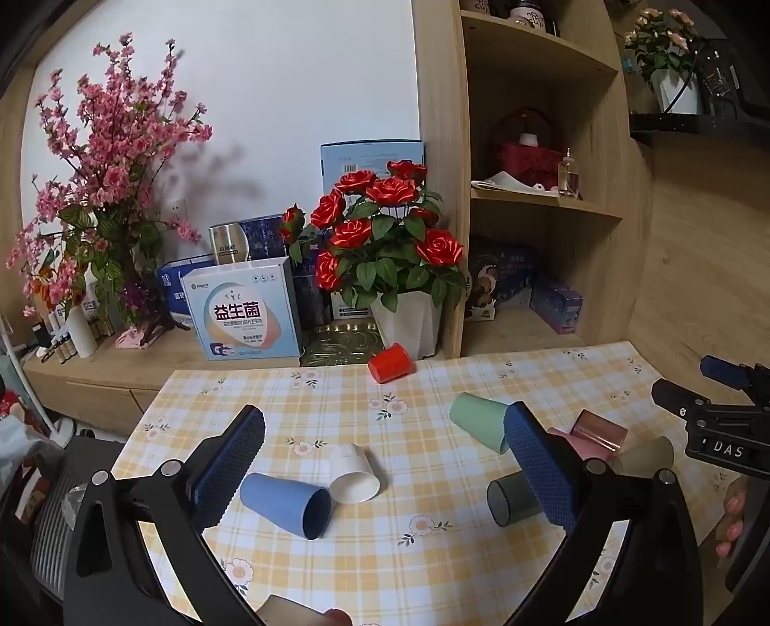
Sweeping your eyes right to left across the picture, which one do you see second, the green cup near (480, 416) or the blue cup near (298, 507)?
the blue cup
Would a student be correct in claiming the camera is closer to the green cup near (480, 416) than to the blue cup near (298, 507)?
no
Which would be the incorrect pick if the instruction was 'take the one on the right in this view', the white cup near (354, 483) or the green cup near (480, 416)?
the white cup
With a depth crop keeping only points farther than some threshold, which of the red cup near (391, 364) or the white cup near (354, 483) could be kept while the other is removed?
the red cup
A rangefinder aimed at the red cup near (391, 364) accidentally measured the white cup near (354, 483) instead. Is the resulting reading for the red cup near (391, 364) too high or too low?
too low
